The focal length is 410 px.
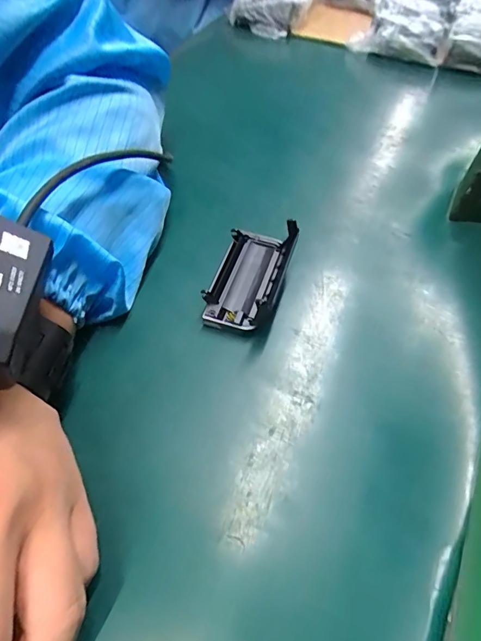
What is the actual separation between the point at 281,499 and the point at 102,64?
27.2 cm

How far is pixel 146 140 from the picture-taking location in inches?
11.02

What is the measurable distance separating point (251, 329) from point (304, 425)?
2.46 inches

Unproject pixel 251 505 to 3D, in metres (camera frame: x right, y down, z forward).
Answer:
(0.005, 0.089, 0.198)

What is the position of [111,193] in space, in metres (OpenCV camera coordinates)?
(-0.076, -0.074, 0.242)

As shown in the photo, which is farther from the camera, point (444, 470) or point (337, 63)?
point (337, 63)

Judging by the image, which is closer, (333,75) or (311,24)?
(333,75)

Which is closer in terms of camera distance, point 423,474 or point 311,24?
point 423,474

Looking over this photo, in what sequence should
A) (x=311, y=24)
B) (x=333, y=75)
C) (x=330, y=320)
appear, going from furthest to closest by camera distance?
1. (x=311, y=24)
2. (x=333, y=75)
3. (x=330, y=320)

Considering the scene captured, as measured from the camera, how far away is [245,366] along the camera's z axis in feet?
0.792

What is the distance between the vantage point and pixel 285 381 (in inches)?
9.19

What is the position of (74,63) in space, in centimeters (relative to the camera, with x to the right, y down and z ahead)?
(-9.8, -15.3, 24.5)

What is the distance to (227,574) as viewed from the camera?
7.35 inches

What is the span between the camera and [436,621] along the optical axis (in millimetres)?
170

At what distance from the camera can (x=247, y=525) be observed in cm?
19.3

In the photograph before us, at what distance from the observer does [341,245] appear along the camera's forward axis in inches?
11.78

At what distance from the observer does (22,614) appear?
0.473ft

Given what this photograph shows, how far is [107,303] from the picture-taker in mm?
243

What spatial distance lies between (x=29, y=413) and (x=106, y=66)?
0.706ft

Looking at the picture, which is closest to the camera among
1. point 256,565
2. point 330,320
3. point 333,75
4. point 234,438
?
point 256,565

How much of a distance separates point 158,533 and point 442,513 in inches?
5.26

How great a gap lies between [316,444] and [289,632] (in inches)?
3.17

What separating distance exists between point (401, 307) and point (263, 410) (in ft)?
0.373
